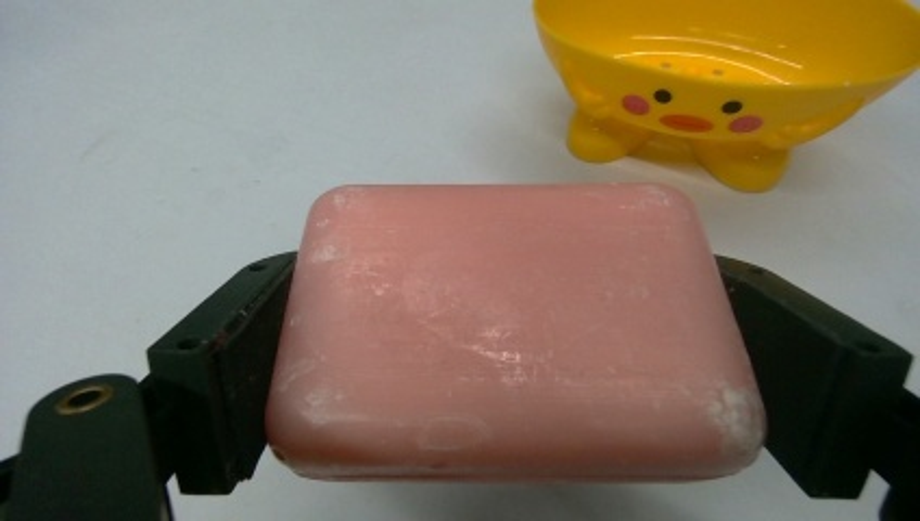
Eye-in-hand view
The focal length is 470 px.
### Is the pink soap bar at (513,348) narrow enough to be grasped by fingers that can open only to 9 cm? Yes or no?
Yes

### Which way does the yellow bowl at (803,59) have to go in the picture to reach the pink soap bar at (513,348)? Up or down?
Down

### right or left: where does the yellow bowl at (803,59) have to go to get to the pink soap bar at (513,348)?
Left

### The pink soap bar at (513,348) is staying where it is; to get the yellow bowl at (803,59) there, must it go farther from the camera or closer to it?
Closer

